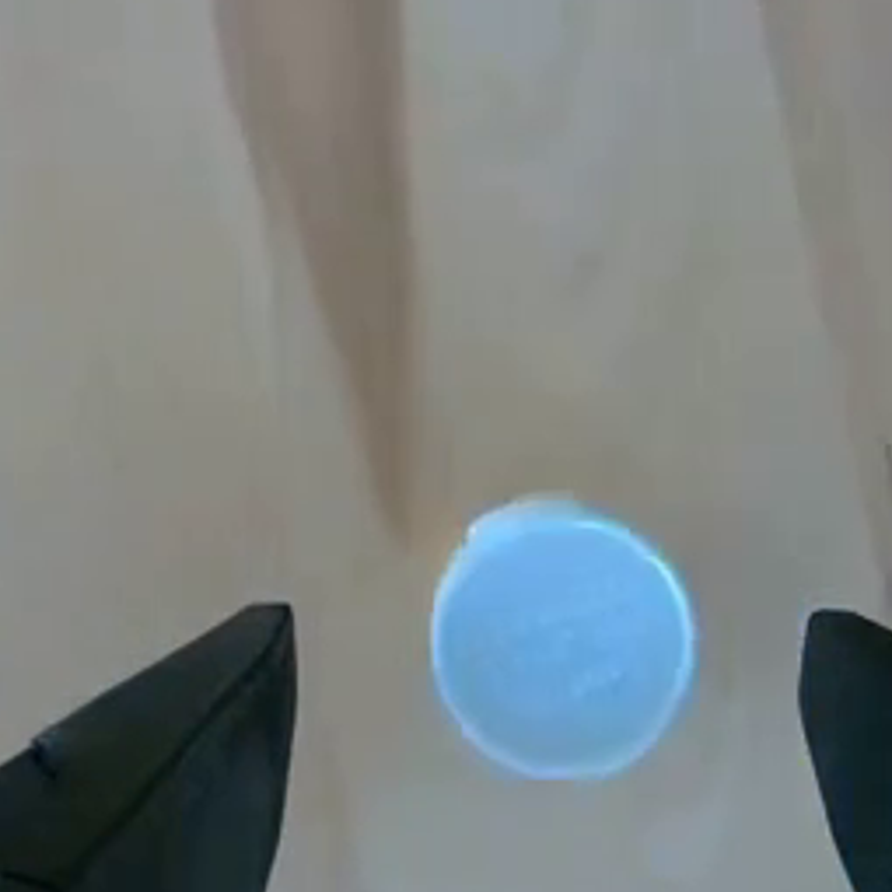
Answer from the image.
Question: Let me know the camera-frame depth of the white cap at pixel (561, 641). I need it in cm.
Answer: 11.2

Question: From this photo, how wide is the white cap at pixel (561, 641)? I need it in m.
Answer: 0.026

